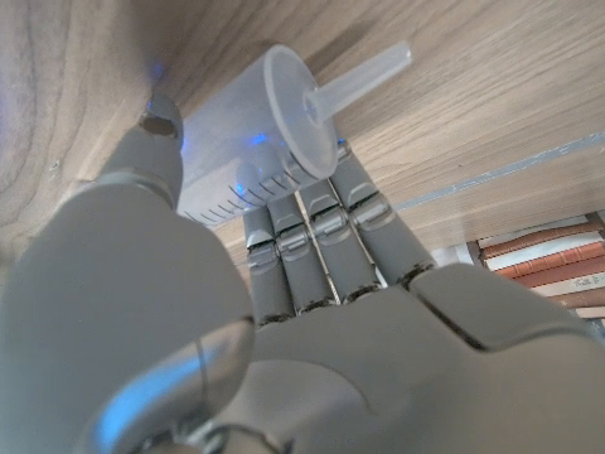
Query: Depth comparison between pixel (15, 182) and the rod at (367, 69): which is farther?
Result: pixel (15, 182)
Query: the depth at pixel (343, 67) in cm?
Result: Close to 12.5 centimetres.
Query: how far away is pixel (228, 46) from the camera in this shot
Use cm.
Result: Close to 10.9 centimetres.
Query: Compute the depth difference, pixel (577, 173) minus pixel (380, 148). Use cm.
Result: Around 8.7 centimetres, I think.
